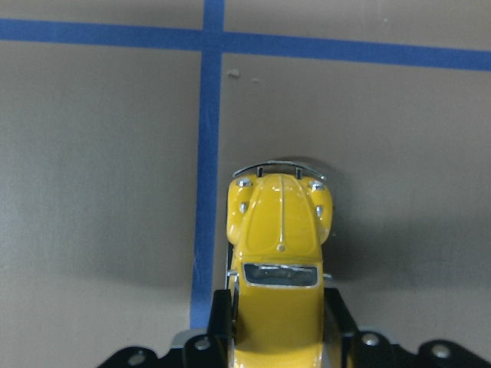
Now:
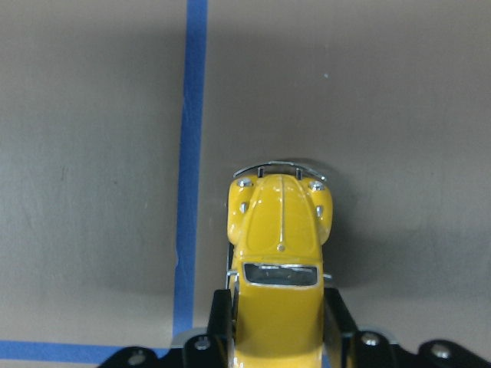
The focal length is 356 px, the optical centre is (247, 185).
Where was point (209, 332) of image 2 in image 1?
on the gripper
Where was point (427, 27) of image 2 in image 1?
[434, 182]
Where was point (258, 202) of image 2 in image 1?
moved
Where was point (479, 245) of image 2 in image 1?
out of view
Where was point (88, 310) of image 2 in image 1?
out of view
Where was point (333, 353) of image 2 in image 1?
on the gripper
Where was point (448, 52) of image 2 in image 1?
[454, 206]
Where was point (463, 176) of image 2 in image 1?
[467, 324]
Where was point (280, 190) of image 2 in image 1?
moved
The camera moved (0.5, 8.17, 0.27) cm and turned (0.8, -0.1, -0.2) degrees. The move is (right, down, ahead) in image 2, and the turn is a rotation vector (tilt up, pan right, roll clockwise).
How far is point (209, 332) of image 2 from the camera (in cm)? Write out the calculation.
Match in image 1: it moves with the camera, so can't triangulate
Estimated depth ≈ 12.1 cm
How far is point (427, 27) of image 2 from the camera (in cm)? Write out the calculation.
Match in image 1: (434, 182)
Lens distortion: small
Corrected for the turn = (434, 182) rotated by (-0.8, 0.1, 0.2) degrees = (435, 188)
Disparity in y = 188 − 27 = 161 px
Pixels from centre = 188 − 185 = 3 px
Depth = (focal length × move down − pixels from centre × move ahead) ÷ disparity = (356 × 8.17 − 3 × 0.27) ÷ 161 = (2908.52 − 0.81) ÷ 161 = 2907.71 ÷ 161 = 18.1 cm
